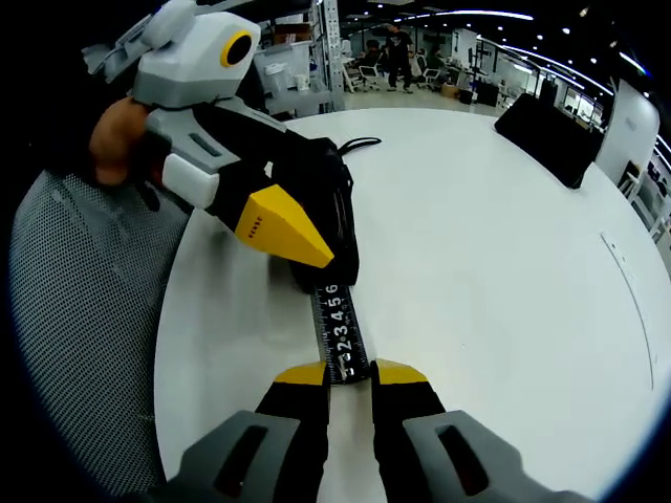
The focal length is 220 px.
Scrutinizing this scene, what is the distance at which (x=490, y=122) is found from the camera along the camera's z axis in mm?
401

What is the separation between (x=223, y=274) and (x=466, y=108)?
4.215m

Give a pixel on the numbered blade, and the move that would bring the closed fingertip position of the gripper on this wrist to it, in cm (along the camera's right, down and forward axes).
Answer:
(337, 321), offset (-0.8, -2.3, 0.3)

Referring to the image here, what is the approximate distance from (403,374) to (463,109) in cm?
409.7

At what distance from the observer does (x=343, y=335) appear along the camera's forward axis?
121mm

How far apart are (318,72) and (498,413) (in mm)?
1641

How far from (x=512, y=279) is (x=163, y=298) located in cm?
34.1

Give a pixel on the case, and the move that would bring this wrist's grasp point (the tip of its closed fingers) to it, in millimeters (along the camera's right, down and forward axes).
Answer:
(327, 226), offset (-13, -78, -5)

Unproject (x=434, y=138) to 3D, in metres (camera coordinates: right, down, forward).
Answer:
(0.150, -0.195, 0.309)

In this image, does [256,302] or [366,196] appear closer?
[256,302]

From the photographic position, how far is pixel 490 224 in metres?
0.189

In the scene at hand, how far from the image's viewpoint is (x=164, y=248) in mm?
193

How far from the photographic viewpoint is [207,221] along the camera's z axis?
22.0 centimetres

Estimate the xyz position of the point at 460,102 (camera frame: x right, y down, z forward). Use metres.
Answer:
(2.194, -2.911, 3.004)

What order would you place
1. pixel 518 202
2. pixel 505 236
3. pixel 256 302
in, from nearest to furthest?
pixel 256 302
pixel 505 236
pixel 518 202

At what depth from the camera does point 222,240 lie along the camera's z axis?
19.9 cm

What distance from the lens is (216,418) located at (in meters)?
0.102

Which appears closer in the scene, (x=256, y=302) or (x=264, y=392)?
(x=264, y=392)

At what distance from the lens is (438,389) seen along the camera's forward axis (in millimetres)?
111
